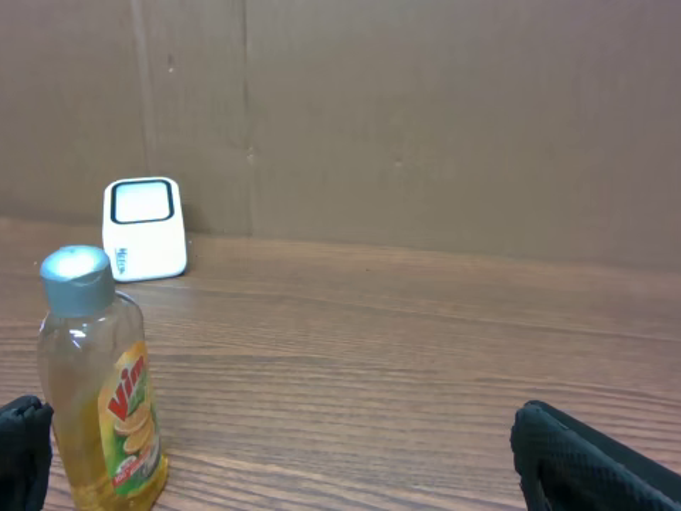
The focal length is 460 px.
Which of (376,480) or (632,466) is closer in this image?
(632,466)

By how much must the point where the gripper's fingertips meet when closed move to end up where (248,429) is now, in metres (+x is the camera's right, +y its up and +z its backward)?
(-0.057, -0.092, -0.236)

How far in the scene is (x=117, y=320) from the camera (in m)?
0.22

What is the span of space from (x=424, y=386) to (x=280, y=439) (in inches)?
5.08

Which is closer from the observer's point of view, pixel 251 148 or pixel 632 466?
pixel 632 466

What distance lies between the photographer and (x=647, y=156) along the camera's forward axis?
563 mm

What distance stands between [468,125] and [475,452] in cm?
38.0

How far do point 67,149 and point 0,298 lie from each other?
0.26 m

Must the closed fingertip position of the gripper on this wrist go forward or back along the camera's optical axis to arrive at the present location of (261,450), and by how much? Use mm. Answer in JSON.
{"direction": "forward", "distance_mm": 218}

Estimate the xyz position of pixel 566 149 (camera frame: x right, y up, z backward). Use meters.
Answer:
(0.264, 0.124, -0.567)

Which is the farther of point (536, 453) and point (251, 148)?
point (251, 148)

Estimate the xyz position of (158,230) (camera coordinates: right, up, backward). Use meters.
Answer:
(-0.207, 0.028, -0.504)

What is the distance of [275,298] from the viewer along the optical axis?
0.50m

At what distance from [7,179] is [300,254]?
475 mm

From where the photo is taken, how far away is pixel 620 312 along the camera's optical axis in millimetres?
513

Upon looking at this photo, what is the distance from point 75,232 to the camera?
2.085ft

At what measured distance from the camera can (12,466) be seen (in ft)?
0.25

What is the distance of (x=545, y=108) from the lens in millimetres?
550

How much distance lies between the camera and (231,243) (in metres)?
0.63

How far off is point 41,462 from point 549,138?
1.945 ft

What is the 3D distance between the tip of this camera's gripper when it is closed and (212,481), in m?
0.23

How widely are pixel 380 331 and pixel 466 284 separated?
0.15 meters

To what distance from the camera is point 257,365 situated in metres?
0.40

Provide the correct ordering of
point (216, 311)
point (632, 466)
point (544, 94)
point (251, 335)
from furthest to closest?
point (544, 94)
point (216, 311)
point (251, 335)
point (632, 466)

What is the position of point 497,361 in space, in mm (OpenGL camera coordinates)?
(138, -94, -424)

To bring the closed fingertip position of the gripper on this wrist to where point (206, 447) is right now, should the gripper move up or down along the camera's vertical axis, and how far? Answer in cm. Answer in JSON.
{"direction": "down", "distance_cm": 9.9}

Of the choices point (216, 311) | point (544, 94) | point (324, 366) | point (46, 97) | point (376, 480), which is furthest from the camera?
point (46, 97)
